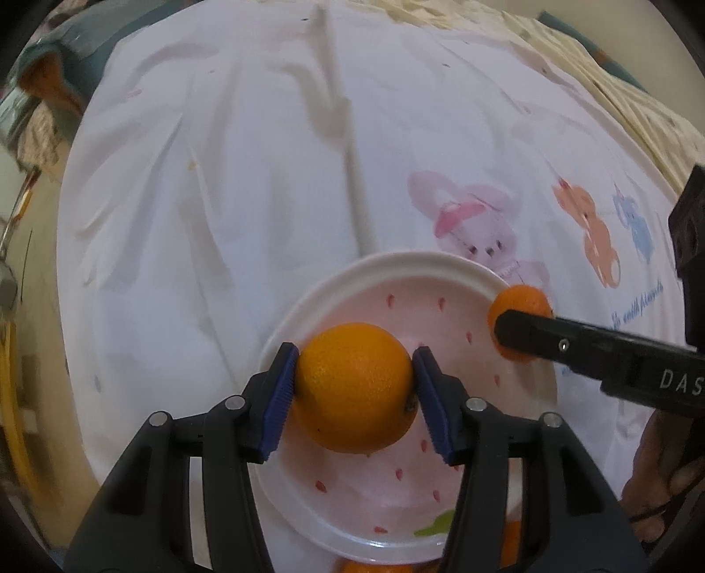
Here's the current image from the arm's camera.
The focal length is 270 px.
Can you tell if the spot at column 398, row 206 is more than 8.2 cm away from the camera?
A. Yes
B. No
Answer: A
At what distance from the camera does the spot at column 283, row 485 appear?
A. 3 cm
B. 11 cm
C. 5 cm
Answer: B
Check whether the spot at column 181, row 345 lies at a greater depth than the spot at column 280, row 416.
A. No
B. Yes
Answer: B
